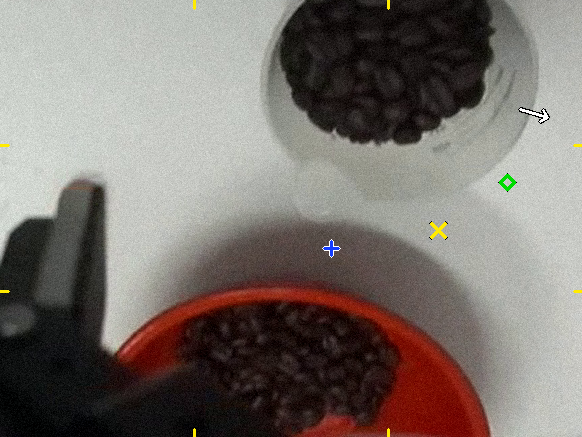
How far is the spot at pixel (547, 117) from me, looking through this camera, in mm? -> around 408mm
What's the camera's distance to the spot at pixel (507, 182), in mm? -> around 423mm
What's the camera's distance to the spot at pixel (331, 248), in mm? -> around 443mm
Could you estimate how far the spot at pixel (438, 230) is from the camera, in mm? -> around 438mm
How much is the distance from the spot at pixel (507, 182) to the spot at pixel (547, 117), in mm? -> around 33mm
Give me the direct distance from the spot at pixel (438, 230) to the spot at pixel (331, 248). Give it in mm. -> around 47mm
